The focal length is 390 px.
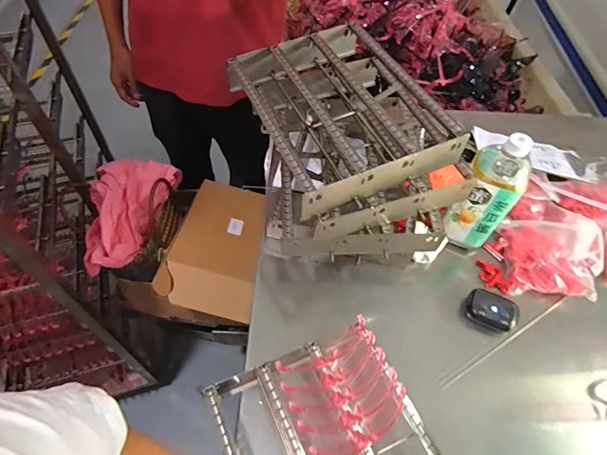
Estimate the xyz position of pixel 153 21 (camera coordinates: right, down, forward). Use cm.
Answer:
(-31.9, -43.8, 80.1)

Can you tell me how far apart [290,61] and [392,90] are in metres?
0.187

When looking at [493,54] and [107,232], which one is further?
[493,54]

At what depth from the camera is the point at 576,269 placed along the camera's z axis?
2.197 ft

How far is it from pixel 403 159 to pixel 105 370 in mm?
1150

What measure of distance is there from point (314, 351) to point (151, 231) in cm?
52.2

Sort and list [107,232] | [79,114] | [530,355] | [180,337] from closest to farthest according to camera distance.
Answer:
[530,355], [107,232], [79,114], [180,337]

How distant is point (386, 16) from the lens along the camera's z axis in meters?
0.987

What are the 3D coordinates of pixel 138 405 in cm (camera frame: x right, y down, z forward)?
(-56.6, 61.0, 128.6)

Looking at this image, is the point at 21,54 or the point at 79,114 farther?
the point at 79,114

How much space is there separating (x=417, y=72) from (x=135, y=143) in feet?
4.460

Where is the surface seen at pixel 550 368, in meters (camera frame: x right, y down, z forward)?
(0.410, 0.236, 0.689)

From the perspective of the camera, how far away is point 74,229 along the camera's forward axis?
956mm

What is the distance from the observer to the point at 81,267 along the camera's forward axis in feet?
2.909

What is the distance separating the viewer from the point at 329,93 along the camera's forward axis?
2.434 ft

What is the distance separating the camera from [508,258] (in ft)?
2.300

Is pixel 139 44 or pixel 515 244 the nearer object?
pixel 515 244

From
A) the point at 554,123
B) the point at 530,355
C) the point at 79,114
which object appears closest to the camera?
the point at 530,355

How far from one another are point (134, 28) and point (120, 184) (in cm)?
35.1

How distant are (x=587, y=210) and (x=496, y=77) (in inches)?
25.71

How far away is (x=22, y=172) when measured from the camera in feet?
3.433

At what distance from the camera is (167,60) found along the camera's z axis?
0.845 meters

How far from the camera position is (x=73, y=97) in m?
1.101
